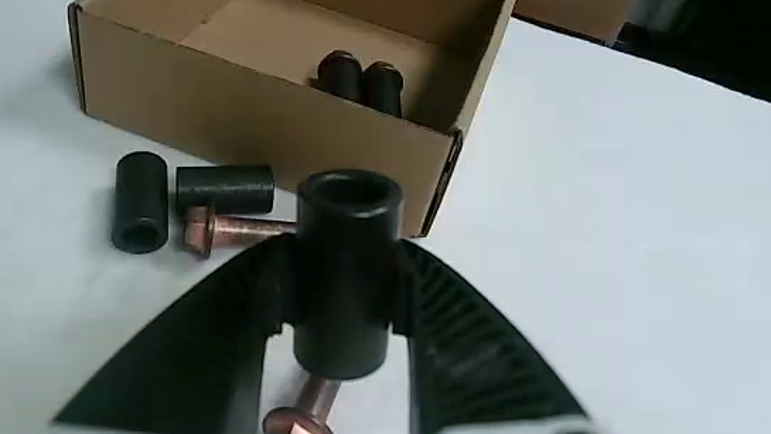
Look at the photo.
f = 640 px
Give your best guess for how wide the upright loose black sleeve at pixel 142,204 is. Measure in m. 0.018 metres
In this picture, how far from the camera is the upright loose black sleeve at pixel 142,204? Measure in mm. 216 millimetres
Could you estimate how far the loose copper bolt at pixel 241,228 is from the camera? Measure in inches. 8.9 inches
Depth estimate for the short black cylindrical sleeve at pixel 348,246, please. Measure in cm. 12.0 centimetres
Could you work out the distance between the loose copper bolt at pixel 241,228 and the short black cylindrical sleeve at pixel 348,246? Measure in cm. 11.5 centimetres
